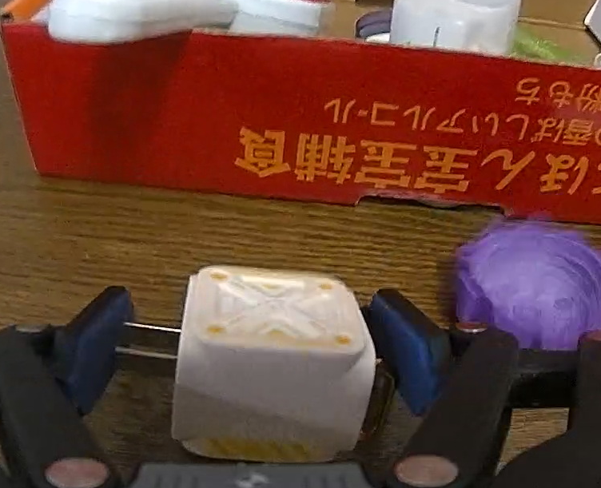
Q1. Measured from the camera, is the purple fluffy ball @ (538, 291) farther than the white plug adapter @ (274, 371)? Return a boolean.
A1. True

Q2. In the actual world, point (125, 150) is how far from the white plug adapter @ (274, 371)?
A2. 12.6 centimetres

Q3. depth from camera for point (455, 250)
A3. 21.3 centimetres

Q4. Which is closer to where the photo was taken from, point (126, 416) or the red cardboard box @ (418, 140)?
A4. Point (126, 416)

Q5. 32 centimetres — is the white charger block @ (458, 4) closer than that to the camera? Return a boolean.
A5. True

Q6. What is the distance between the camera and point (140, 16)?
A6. 13.5 centimetres

